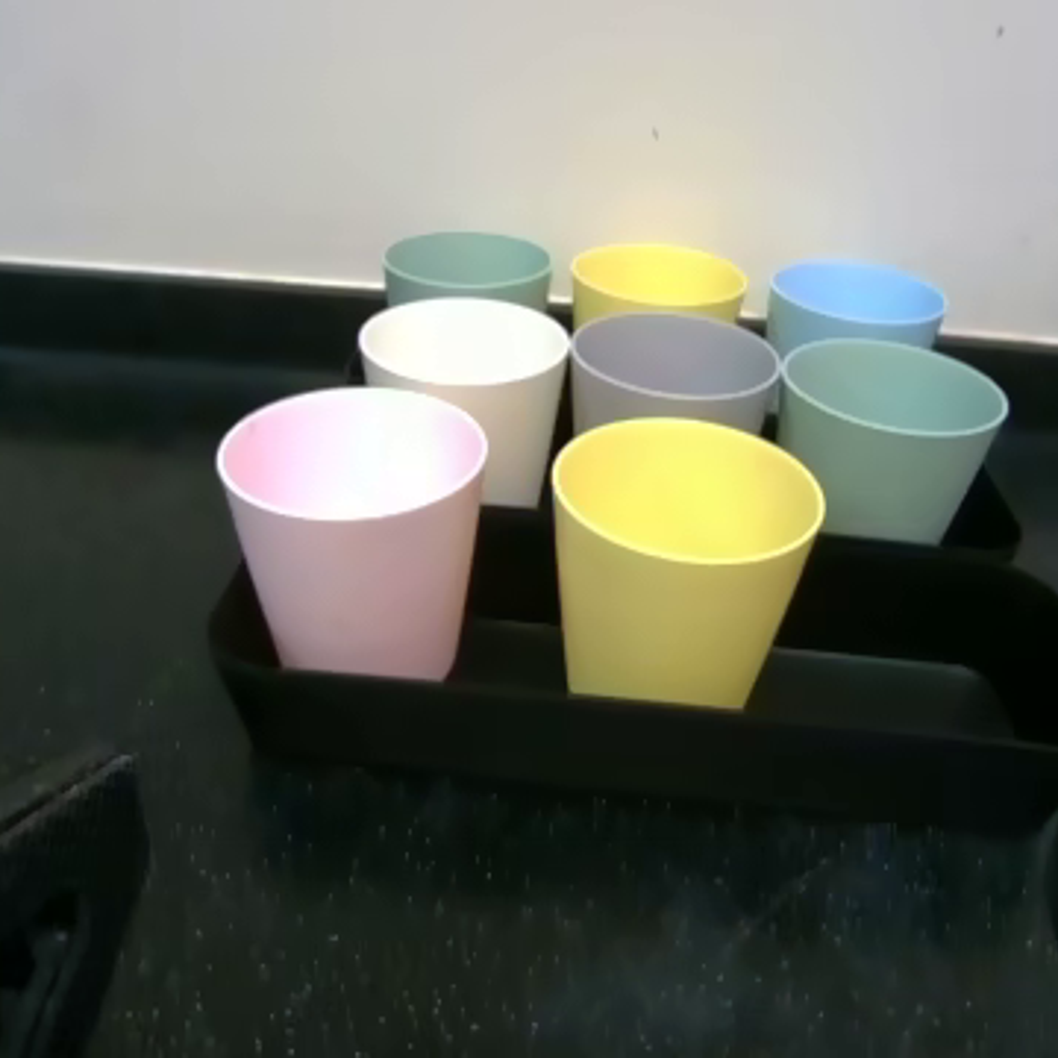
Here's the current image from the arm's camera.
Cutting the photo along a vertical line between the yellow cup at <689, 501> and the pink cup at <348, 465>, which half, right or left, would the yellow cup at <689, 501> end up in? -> right
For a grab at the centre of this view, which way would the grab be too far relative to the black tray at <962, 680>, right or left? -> left
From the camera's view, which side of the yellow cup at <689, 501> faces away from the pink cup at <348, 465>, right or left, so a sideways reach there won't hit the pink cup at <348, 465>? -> right
